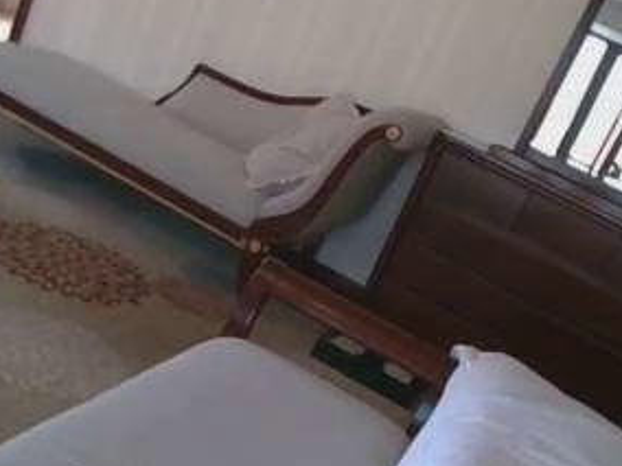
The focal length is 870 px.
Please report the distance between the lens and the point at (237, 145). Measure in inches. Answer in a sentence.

Measured from the camera, the point at (237, 145) is 145.5 in away.

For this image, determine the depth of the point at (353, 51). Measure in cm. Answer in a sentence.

From the viewpoint of this photo, the point at (353, 51) is 369.6 cm away.

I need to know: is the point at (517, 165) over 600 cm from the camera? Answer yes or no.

No.

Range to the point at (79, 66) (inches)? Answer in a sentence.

The distance between the lens and the point at (79, 66) is 154.1 in.

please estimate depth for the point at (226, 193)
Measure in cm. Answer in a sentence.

The estimated depth of the point at (226, 193) from the camera is 315.2 cm.

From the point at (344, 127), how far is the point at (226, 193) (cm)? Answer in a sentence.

The estimated distance from the point at (226, 193) to the point at (344, 127) is 52.0 cm.

